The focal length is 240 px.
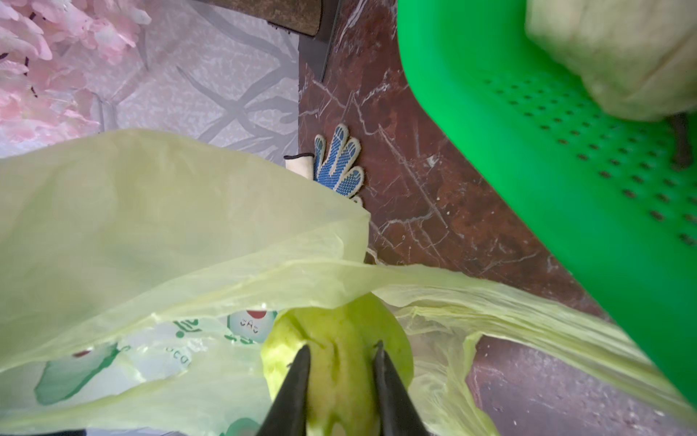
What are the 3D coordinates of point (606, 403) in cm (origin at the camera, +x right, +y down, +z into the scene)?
(14.4, 9.3, 13.2)

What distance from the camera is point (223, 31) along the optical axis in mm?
487

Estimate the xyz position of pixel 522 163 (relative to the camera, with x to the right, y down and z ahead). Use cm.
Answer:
(5.8, -1.7, 7.8)

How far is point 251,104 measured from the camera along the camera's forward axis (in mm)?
538

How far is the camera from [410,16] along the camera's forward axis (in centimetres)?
11.3

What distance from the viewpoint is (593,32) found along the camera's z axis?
0.280 feet

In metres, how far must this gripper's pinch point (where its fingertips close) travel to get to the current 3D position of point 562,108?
0.13

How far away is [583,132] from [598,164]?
0.71 inches

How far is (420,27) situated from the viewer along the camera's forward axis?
0.11 meters

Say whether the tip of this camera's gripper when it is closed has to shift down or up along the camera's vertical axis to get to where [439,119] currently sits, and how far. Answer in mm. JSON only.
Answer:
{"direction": "up", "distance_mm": 89}

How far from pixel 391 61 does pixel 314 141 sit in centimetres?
22.1

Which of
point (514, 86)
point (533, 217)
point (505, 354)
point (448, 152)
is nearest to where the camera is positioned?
point (533, 217)

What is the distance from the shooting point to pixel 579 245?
65 millimetres

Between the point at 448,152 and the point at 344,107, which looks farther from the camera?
the point at 344,107

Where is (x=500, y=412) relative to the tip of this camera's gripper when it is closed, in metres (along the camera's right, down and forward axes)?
(0.119, 0.083, 0.087)

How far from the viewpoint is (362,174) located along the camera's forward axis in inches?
12.37

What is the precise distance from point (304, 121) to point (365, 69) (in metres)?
0.21

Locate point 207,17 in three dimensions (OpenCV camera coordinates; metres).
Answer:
(-0.256, -0.363, 0.472)

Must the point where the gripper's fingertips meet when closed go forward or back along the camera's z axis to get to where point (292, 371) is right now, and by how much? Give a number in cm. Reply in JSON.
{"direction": "back", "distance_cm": 2.4}

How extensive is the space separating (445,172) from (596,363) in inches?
5.74

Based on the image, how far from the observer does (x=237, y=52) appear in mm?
506

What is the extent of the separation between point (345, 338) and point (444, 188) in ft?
0.55

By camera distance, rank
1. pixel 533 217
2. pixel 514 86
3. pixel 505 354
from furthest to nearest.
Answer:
pixel 505 354 → pixel 514 86 → pixel 533 217

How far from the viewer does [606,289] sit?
62 mm

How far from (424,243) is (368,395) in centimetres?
18.5

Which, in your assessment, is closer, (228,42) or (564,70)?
(564,70)

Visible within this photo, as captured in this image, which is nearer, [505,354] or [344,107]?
[505,354]
